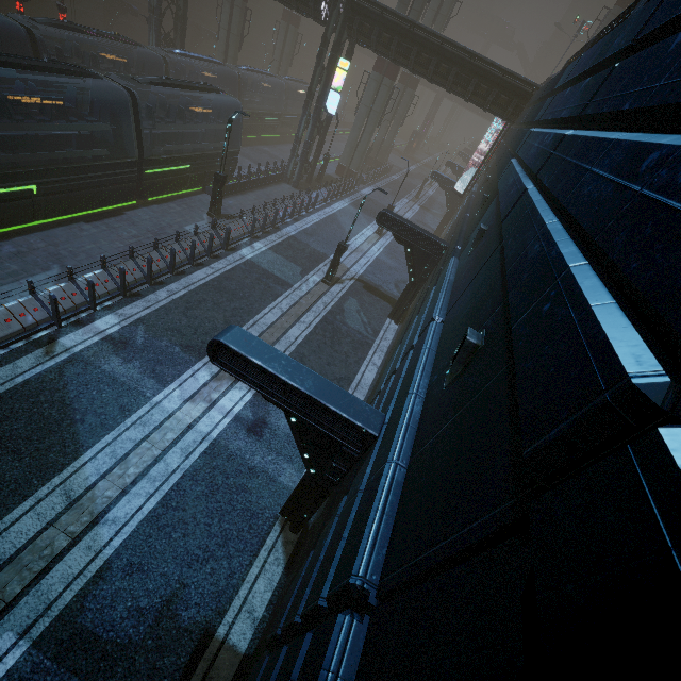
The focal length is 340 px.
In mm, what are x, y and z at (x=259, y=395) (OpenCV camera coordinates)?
(-2831, 1906, 11844)

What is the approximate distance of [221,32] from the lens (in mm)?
32594

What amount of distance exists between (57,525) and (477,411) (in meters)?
9.10

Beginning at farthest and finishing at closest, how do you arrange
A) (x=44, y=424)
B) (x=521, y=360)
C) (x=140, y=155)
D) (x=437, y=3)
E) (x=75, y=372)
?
(x=437, y=3), (x=140, y=155), (x=75, y=372), (x=44, y=424), (x=521, y=360)

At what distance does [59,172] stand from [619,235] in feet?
59.2

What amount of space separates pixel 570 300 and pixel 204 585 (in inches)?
356

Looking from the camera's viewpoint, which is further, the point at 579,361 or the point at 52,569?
the point at 52,569

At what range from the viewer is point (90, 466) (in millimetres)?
8406

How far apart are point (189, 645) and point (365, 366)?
10.5 metres

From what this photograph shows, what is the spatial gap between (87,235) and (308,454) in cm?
1396

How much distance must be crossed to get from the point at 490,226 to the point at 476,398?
7.16m

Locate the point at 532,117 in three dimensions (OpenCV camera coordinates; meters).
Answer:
(7.03, -8.16, 12.46)

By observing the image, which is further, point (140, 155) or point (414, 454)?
point (140, 155)

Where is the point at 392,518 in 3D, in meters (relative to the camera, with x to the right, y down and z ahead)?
(0.60, 2.08, 3.98)

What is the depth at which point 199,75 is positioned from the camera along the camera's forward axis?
27.7m

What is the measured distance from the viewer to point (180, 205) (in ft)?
62.2

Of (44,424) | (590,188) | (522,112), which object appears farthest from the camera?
(522,112)

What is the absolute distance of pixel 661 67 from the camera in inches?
128

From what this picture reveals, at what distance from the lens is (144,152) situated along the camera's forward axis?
53.4 feet

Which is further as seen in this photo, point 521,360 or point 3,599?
point 3,599

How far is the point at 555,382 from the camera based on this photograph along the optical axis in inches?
79.2

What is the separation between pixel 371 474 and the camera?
5051mm

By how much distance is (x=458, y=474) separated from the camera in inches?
119
